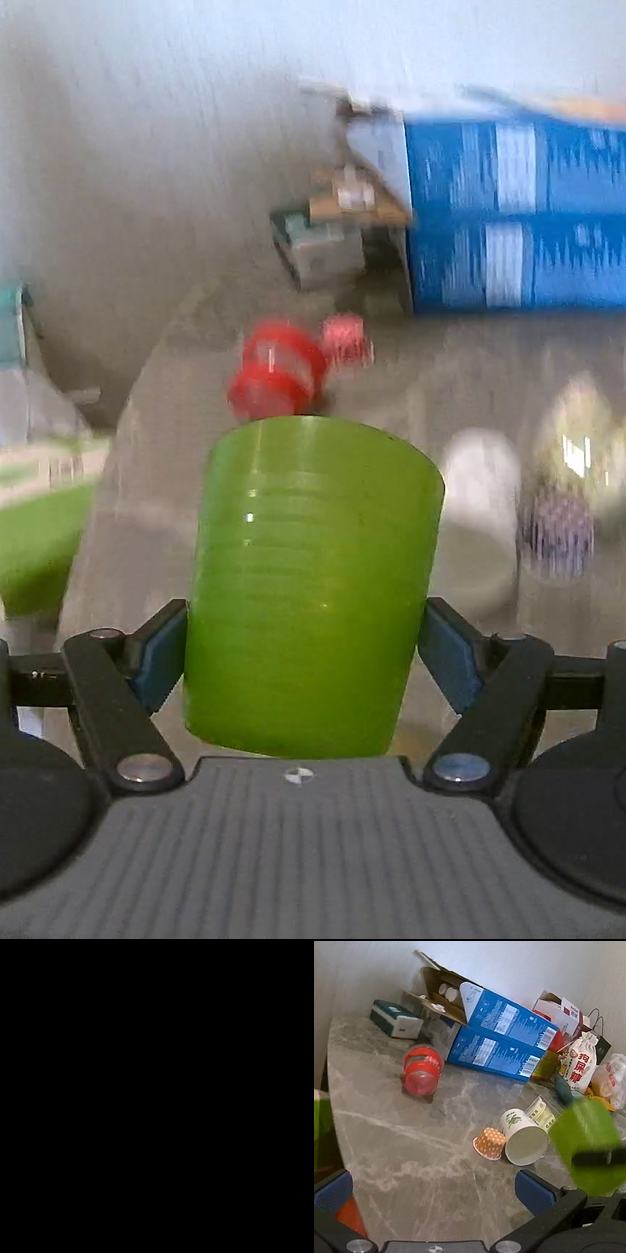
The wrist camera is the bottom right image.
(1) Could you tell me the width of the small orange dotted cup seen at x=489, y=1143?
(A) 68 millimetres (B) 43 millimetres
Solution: B
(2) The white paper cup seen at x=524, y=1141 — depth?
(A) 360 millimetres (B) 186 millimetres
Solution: A
